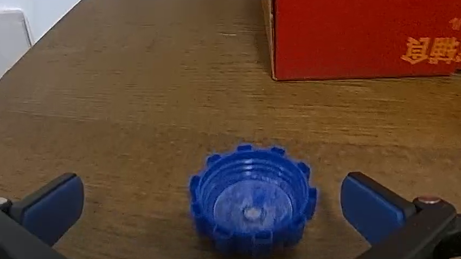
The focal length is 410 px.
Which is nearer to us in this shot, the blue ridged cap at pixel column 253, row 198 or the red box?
The closer one is the blue ridged cap.
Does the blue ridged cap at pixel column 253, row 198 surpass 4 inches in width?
no
